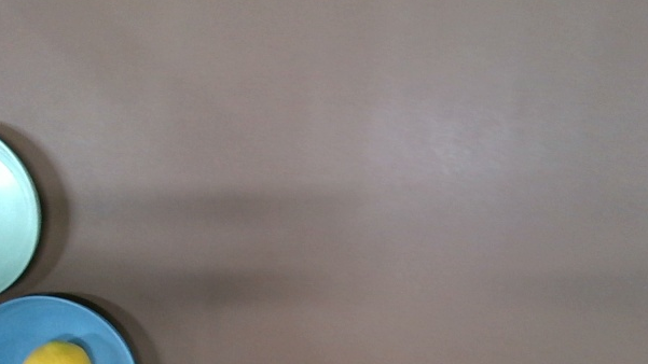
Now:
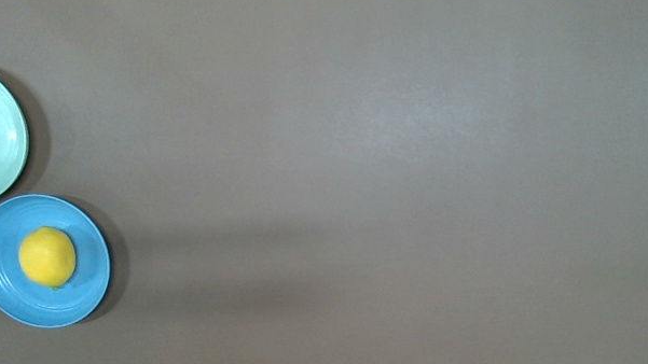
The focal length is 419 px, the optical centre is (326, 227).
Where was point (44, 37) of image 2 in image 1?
[69, 85]
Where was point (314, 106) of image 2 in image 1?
[427, 196]
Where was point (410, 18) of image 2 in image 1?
[564, 89]
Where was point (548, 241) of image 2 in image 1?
out of view
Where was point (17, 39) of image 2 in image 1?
[33, 86]
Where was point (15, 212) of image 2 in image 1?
[15, 314]
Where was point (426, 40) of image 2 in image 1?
[583, 119]
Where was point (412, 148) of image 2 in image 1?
[552, 257]
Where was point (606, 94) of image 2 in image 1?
out of view
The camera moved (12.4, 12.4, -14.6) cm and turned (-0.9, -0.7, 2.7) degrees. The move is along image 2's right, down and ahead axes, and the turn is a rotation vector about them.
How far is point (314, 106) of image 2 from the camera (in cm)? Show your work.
Same point in image 1: (427, 196)
Lens distortion: small
Corrected for the turn = (427, 196) rotated by (0.9, 0.7, -2.7) degrees = (431, 184)
Shift in x = 431 - 314 = 117 px
Pixels from centre = 431 - 326 = 105 px
Depth = (focal length * move right - pixels from centre * move ahead) / shift = (419 * 12.4 - 105 * (-14.6)) / 117 = (5195.6 - (-1533)) / 117 = 6728.6 / 117 = 57.5 cm
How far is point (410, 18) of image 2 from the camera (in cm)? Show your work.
Same point in image 1: (564, 89)
Lens distortion: small
Corrected for the turn = (564, 89) rotated by (0.9, 0.7, -2.7) degrees = (565, 69)
Shift in x = 565 - 410 = 155 px
Pixels from centre = 565 - 326 = 239 px
Depth = (focal length * move right - pixels from centre * move ahead) / shift = (419 * 12.4 - 239 * (-14.6)) / 155 = (5195.6 - (-3489.4)) / 155 = 8685 / 155 = 56.0 cm
